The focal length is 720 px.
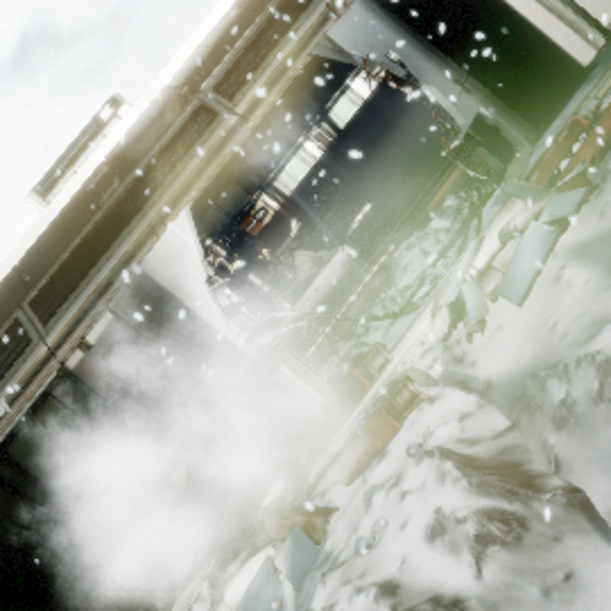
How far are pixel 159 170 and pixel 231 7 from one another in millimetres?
3759

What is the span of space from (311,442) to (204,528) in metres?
1.69

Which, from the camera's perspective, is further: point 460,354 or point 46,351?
point 46,351

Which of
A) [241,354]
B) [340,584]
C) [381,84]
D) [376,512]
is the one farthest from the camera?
[381,84]

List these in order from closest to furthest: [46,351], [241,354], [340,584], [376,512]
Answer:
[340,584] < [376,512] < [241,354] < [46,351]

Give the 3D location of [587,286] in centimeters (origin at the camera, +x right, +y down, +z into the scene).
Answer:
(234, -21, 620)

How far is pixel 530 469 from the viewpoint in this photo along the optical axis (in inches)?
215

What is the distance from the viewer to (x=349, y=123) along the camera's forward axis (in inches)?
655

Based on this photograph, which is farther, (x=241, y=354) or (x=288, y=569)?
(x=241, y=354)

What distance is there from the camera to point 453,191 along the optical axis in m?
12.2

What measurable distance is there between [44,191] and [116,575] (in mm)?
7663

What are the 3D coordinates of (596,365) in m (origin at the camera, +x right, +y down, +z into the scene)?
(1.93, 0.35, 5.06)

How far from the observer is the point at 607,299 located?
5759 millimetres

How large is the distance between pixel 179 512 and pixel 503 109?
19.6ft

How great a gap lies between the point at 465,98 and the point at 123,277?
4.51 meters

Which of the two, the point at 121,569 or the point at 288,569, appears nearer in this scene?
the point at 288,569

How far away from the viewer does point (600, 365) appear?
16.5 ft

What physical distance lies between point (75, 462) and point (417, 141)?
10424mm

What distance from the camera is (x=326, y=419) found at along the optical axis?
8028 mm

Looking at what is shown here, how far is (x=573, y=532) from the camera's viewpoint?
4.84m

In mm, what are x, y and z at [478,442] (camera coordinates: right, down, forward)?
(1328, 1003, 5935)

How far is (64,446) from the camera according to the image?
8.34 metres

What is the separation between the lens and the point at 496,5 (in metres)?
8.48
